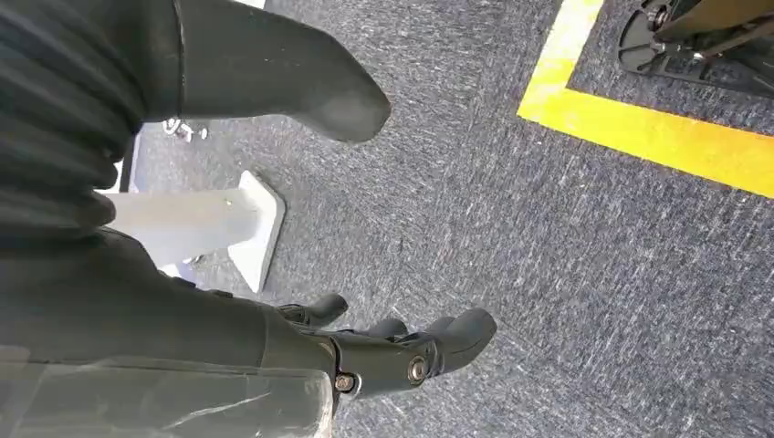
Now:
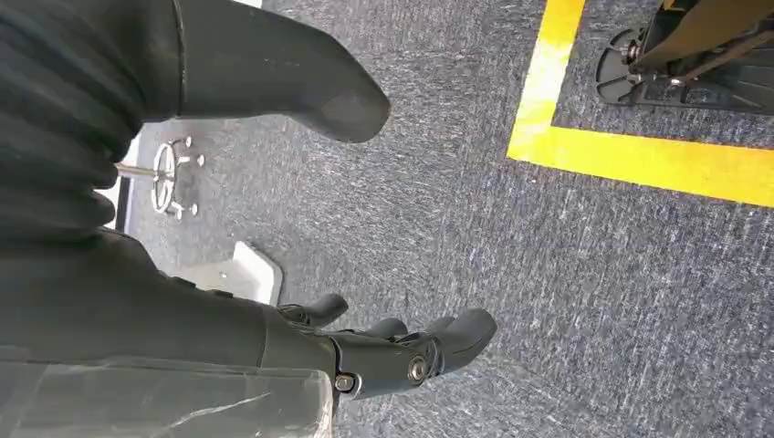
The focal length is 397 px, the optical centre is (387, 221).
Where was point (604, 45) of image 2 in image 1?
[635, 6]
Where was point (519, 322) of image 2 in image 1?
[504, 278]
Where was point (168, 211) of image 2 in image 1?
[178, 132]
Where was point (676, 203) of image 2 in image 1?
[674, 182]
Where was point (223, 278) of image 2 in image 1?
[227, 205]
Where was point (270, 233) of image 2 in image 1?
[276, 165]
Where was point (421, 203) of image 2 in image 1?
[426, 153]
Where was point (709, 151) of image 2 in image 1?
[718, 132]
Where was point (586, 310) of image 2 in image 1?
[568, 274]
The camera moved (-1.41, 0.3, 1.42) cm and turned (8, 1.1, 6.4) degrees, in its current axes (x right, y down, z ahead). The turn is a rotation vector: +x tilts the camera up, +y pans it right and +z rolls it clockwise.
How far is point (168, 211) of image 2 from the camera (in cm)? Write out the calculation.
Match in image 1: (178, 132)
Lens distortion: small
Without the rotation = (178, 132) rotated by (-8, -1.1, -6.4) degrees = (166, 212)
Parallax in x = 166 − 168 = -2 px, too small to triangulate
Depth ≈ 187.2 cm
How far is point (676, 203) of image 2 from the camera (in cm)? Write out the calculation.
Match in image 1: (674, 182)
Lens distortion: small
Without the rotation = (674, 182) rotated by (-8, -1.1, -6.4) degrees = (657, 207)
Parallax in x = 657 − 676 = -19 px
Pixels from centre = 657 − 387 = 270 px
Depth = (focal length × move right − pixels from centre × move ahead) / parallax = (397 × (-1.41) − 270 × 1.42) / (-19) = (-559.77 − 383.4) / (-19) = -943.17 / (-19) = 49.6 cm
